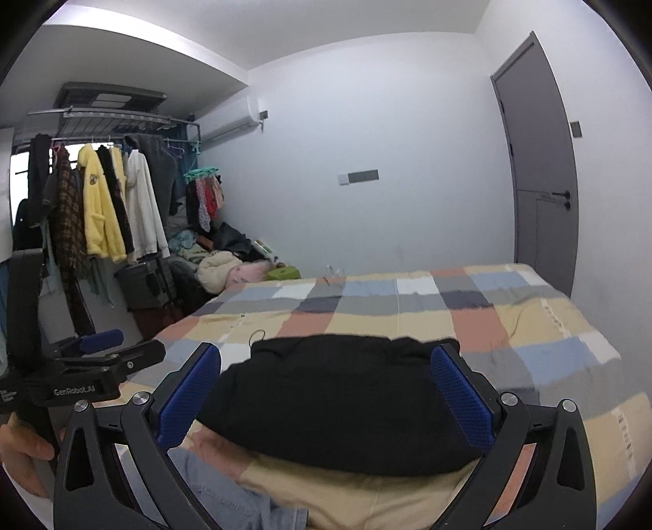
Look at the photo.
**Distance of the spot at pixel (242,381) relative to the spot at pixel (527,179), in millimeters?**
Approx. 2197 millimeters.

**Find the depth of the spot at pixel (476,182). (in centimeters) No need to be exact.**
Approx. 175 centimeters.

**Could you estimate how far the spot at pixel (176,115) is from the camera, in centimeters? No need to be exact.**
Approx. 205 centimeters.

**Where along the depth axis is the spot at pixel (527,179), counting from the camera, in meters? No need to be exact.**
Approx. 1.37 meters.

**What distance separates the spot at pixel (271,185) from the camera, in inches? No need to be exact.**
Approx. 88 inches.

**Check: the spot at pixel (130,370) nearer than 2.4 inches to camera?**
No.

